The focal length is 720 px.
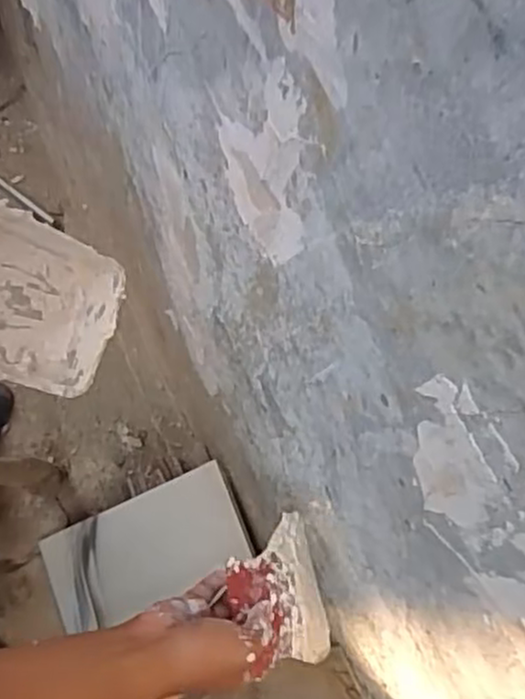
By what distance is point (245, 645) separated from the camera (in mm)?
522

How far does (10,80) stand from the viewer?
1617 millimetres

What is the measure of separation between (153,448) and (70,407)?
0.197 meters

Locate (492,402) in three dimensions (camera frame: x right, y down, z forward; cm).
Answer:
(9.5, 2.3, 32.7)

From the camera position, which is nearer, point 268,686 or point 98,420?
point 268,686

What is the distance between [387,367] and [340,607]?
0.383 meters

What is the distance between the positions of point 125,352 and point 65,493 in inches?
11.90

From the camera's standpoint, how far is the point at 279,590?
609 millimetres

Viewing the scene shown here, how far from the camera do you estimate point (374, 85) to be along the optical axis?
12.48 inches

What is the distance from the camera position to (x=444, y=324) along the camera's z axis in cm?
33.9

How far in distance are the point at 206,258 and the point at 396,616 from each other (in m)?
0.347

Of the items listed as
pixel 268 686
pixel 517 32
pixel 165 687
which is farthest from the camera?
pixel 268 686

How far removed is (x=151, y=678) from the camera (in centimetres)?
48.1

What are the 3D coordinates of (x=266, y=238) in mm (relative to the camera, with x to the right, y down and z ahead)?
(-1, -76, 514)

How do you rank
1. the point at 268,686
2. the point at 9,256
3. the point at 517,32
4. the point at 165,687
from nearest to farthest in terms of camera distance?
the point at 517,32 → the point at 165,687 → the point at 9,256 → the point at 268,686

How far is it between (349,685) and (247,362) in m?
0.362

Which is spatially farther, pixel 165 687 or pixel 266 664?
pixel 266 664

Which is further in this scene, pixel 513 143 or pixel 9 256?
pixel 9 256

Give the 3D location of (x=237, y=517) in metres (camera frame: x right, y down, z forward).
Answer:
(-0.039, 0.229, 0.977)

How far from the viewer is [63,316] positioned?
22.54 inches

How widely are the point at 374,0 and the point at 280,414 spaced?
1.321 feet

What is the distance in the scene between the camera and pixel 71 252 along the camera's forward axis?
1.818ft

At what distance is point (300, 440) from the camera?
621 millimetres
